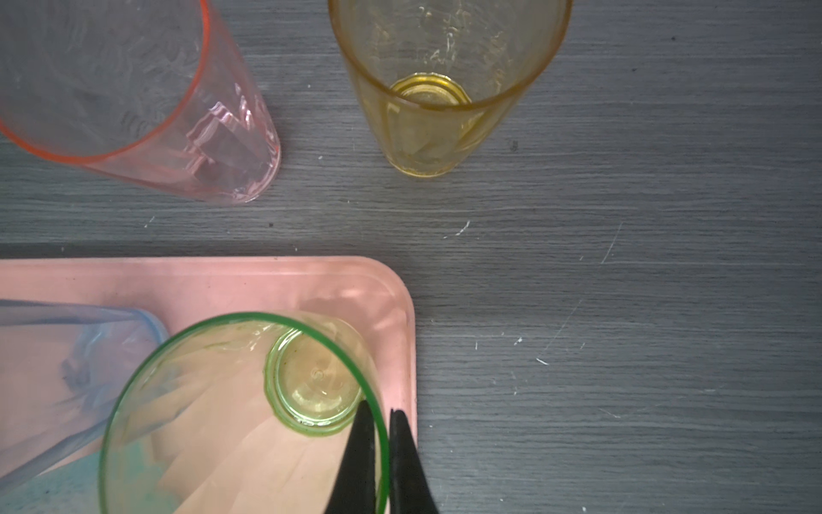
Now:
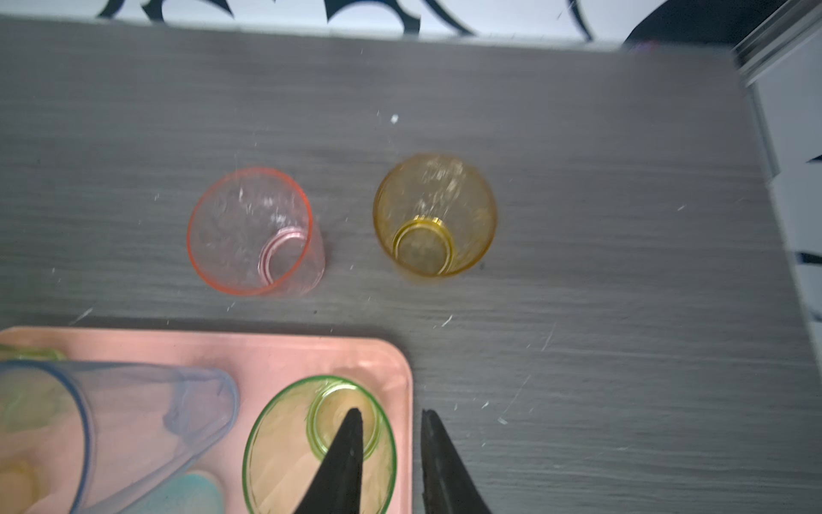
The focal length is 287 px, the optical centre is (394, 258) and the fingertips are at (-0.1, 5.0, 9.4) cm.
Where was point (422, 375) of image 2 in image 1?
[429, 305]
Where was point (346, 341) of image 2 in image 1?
[317, 262]
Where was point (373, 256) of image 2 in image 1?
[352, 140]
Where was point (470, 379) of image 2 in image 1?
[497, 308]
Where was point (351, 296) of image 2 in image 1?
[322, 199]
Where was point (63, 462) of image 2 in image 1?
out of view
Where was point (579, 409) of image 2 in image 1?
[652, 341]
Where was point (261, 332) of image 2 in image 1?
[194, 255]
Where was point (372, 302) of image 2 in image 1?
[352, 206]
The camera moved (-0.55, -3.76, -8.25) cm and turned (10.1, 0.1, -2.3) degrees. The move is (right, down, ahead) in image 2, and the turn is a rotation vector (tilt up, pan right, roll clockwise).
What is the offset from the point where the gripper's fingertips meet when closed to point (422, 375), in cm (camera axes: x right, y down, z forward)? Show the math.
In image 1: (429, 305)
Lens distortion: small, but non-square pixels can throw off triangulation
Estimated depth: about 25.2 cm
Right of the camera: about 2.5 cm
Down from the camera: about 9.6 cm
From the fingertips = (right, down, depth) - fingertips = (2.5, 9.6, 25.2) - (-0.1, 5.0, 9.4) = (2.6, 4.6, 15.8) cm
Would closing now pinch that exact spot? no
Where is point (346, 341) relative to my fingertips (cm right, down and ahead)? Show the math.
In image 1: (317, 262)
Lens distortion: small
Without the rotation = (317, 262) rotated by (-10.1, -0.1, 2.3) degrees = (314, 310)
Disparity in x = 314 - 346 = -32 px
Pixels from centre = 314 - 394 = -80 px
Depth = (focal length * move right - pixels from centre * move ahead) / disparity = (287 * (-0.55) - (-80) * (-8.25)) / (-32) = (-157.85 - 660) / (-32) = -817.85 / (-32) = 25.6 cm
Right of the camera: about -4.2 cm
Down from the camera: about 6.9 cm
From the fingertips = (right, down, depth) - fingertips = (-4.2, 6.9, 25.6) - (-0.1, 5.0, 9.4) = (-4.1, 1.9, 16.2) cm
Would closing now pinch that exact spot? no
